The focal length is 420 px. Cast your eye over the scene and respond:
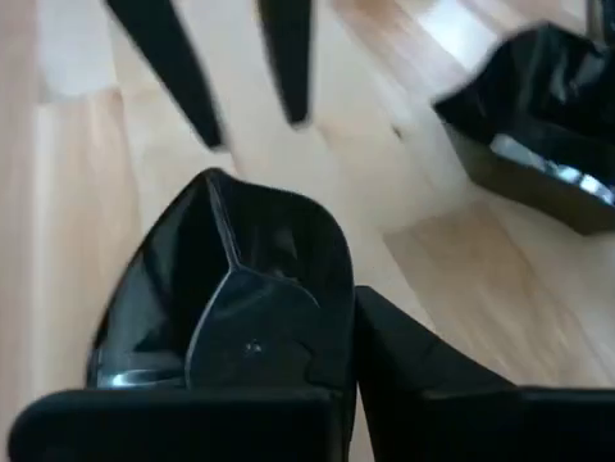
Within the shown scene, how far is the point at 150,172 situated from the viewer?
0.191 meters

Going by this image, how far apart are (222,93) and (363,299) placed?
16.6 centimetres

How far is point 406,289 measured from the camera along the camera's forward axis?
0.148 meters

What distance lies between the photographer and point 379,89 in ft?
0.712

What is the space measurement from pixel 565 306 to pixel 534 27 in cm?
11.9

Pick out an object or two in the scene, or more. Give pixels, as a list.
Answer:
- glossy black teardrop plate [233, 294]

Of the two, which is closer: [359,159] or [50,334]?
[50,334]

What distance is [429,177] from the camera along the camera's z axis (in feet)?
0.587

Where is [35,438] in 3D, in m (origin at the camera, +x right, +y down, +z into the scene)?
(-0.024, 0.018, 0.036)

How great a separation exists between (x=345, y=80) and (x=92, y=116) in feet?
0.439

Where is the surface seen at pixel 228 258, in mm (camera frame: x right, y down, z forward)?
(-24, 9, 128)

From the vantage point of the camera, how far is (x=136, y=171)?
0.191 metres

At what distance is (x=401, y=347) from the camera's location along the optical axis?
0.070 m

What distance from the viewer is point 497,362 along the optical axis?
0.431ft

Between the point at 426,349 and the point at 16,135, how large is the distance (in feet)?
0.755

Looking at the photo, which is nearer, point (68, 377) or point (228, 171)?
point (68, 377)

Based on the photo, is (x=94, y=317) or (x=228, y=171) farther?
(x=228, y=171)

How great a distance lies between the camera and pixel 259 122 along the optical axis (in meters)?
0.206
